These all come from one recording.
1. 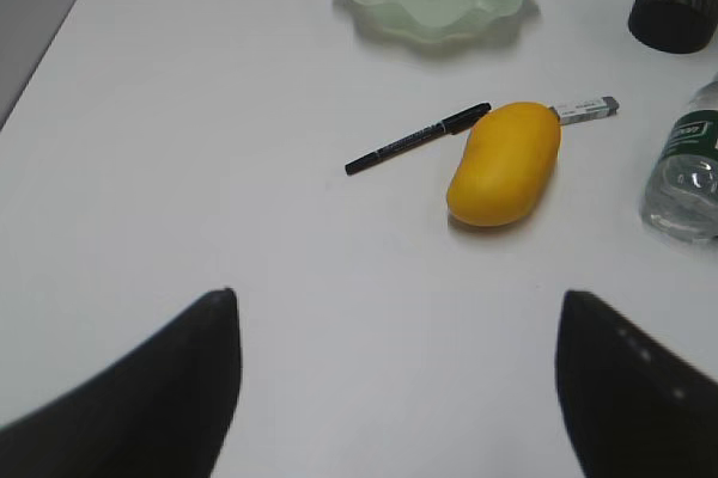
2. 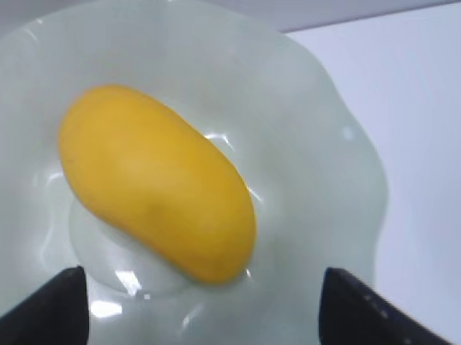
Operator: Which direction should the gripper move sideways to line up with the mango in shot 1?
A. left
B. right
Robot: B
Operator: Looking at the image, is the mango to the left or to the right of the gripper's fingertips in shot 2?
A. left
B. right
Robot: A
